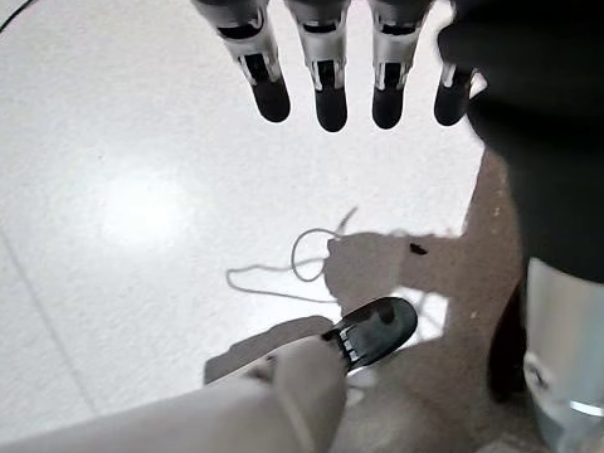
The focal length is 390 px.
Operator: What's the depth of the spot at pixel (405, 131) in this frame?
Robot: about 588 mm
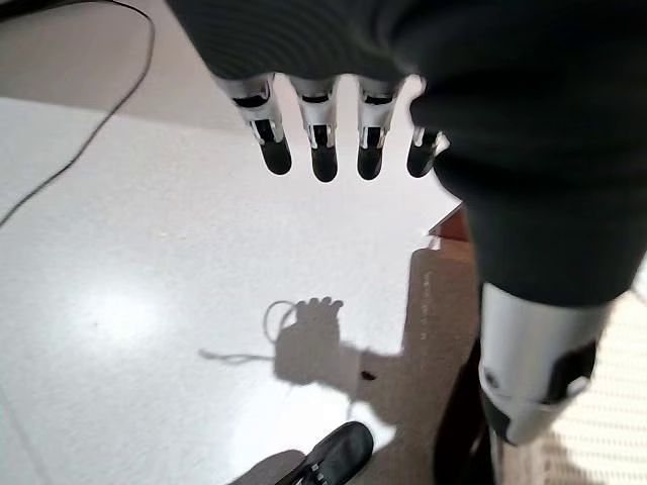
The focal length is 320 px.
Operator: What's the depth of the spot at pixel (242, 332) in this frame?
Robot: about 562 mm
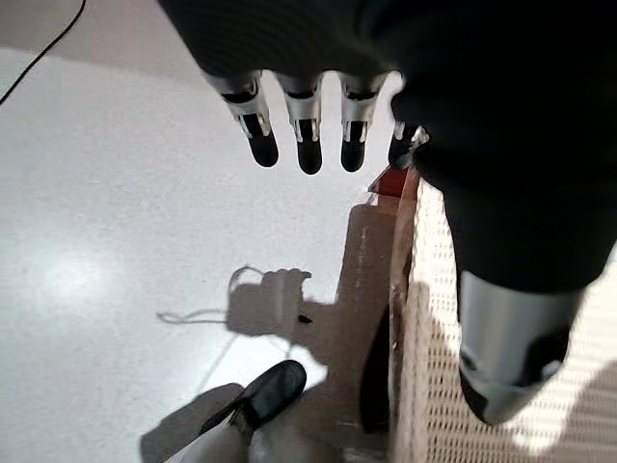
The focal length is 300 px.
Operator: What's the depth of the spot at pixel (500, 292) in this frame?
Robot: about 70 mm
